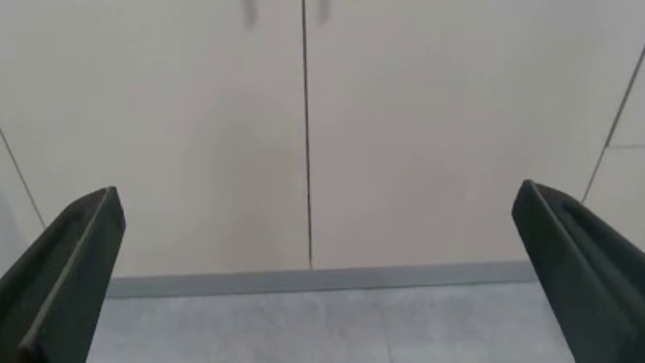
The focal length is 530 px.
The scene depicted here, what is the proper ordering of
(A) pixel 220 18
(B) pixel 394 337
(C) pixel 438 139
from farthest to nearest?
(B) pixel 394 337
(C) pixel 438 139
(A) pixel 220 18

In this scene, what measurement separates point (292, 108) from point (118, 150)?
22.7cm

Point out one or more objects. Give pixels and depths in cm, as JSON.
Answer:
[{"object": "double cabinet doors", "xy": [308, 74], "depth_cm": 61.5}]

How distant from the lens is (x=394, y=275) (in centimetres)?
92.2

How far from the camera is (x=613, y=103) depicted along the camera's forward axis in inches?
26.33

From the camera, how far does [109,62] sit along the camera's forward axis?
1.930ft

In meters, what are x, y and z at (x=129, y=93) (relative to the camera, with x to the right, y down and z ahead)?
(-0.225, -0.102, 0.612)

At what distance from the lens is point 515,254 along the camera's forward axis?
2.710 feet

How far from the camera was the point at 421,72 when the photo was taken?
62.4 cm

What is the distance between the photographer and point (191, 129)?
0.647 m

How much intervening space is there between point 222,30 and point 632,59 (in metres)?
0.458

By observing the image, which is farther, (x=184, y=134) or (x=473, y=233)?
(x=473, y=233)

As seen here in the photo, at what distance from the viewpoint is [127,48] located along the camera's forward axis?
1.902ft

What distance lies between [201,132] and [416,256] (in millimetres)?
374

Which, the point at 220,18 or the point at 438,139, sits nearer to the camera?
the point at 220,18

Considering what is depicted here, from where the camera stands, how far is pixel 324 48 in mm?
597

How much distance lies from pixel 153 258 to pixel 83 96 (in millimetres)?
272

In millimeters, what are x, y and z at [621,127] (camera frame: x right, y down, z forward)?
(366, -65, 691)
